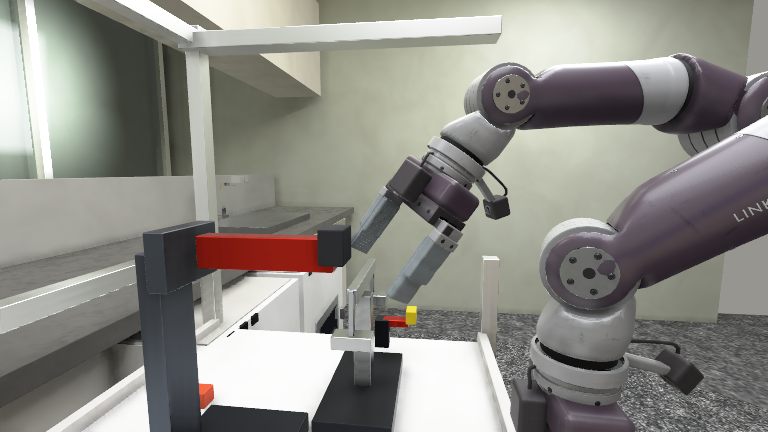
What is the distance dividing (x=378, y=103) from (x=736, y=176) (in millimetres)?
3065

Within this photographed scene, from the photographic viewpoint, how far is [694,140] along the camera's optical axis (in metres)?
0.417

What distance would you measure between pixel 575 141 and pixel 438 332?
189.8cm

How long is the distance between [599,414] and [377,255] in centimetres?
304.7

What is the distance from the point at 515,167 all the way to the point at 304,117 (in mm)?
1870

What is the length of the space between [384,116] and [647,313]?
277.6 cm

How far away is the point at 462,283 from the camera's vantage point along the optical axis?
3.226m

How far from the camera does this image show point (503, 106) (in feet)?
1.183

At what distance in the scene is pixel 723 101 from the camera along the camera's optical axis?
1.192 ft

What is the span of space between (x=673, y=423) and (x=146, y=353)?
2367 mm

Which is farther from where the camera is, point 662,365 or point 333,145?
point 333,145

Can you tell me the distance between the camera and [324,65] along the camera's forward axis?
10.309 ft

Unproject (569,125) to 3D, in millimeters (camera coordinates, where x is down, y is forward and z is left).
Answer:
(-97, 392, -200)

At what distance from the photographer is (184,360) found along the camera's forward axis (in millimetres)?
475

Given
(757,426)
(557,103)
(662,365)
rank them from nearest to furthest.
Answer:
(662,365) < (557,103) < (757,426)

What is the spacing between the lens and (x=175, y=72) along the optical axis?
3314 millimetres

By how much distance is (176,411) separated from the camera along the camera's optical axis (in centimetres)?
46.1

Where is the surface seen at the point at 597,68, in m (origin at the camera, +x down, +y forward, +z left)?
(-0.149, 0.369, -0.216)

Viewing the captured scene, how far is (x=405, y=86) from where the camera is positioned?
3.081m

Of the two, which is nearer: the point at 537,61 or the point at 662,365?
the point at 662,365

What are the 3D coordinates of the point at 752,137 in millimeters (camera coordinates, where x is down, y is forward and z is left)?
(-48, 225, -228)

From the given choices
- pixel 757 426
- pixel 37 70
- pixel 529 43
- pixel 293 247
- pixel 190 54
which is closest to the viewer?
pixel 293 247
